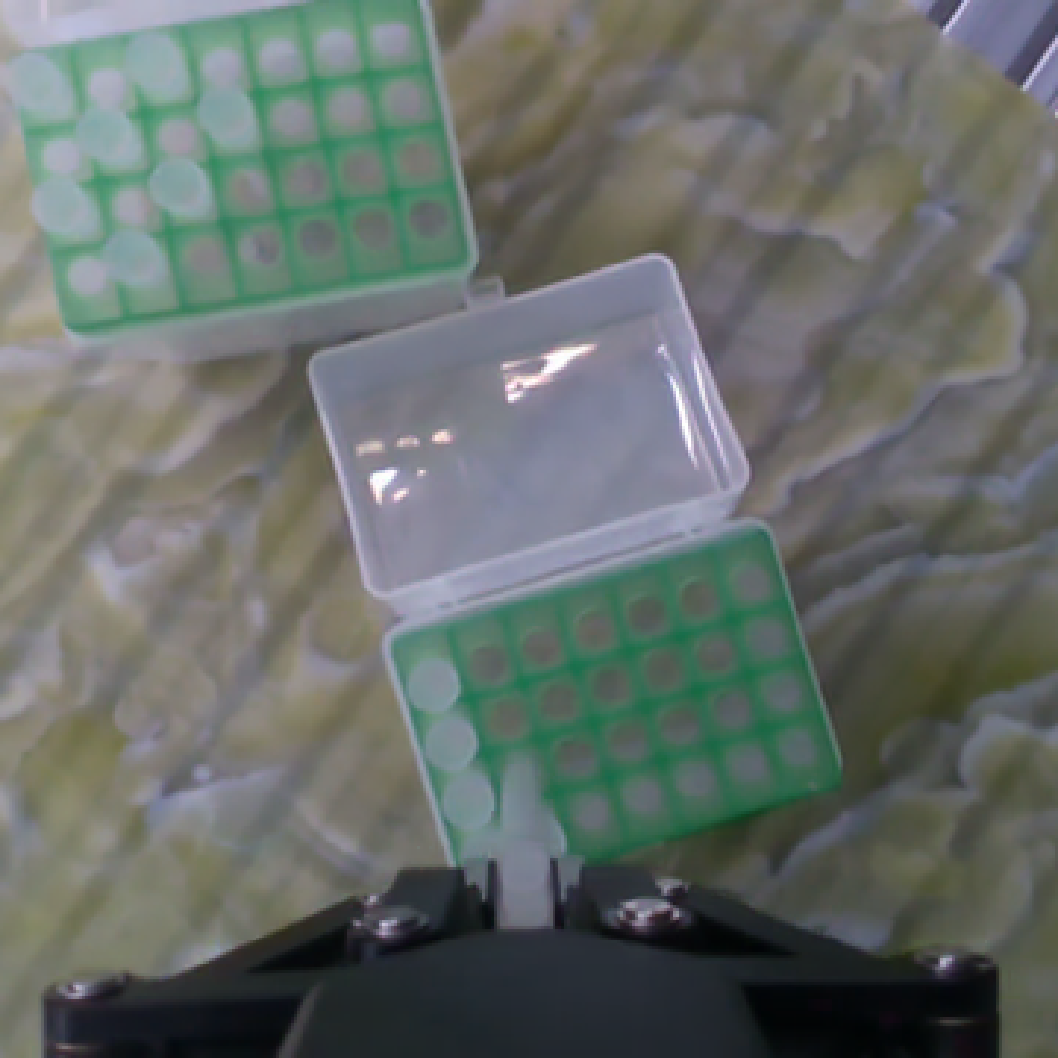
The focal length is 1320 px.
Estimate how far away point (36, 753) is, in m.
0.524
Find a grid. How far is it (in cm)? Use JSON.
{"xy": [239, 142], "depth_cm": 38.6}
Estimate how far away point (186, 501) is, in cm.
52.4
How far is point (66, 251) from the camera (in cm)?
38.2
